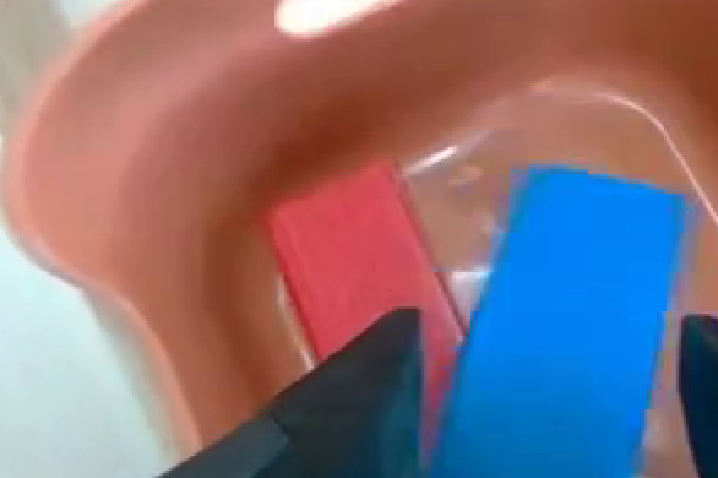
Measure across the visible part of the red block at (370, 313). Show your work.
Physical span ≈ 2.9 cm
Edges: (307, 340), (445, 282)
Apparent span = sqrt((445 - 307)^2 + (340 - 282)^2) = 150 px
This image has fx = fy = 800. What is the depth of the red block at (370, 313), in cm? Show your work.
Depth = focal length * physical span / apparent span = 800 * 2.9 / 150 = 15.5 cm
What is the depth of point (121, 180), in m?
0.14
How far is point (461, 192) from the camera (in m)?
0.20
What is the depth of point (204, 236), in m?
0.16
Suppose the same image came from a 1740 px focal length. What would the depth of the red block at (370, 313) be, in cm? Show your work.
Depth = focal length * physical span / apparent span = 1740 * 2.9 / 150 = 33.6 cm
